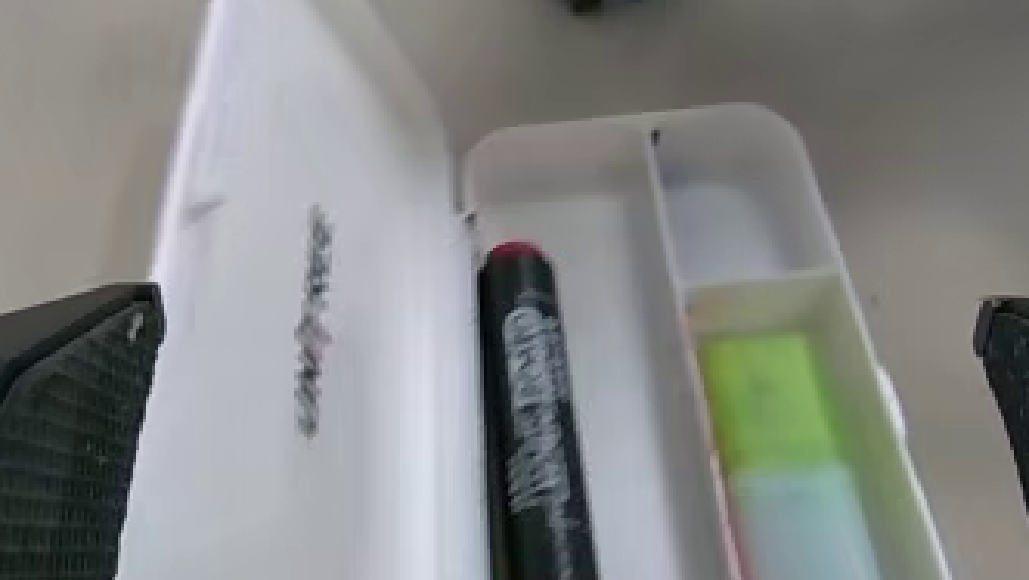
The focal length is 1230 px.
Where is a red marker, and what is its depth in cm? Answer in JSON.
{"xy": [531, 420], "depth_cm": 24.4}
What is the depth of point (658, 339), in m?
0.271
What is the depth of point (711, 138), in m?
0.308
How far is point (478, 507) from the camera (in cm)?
23.2
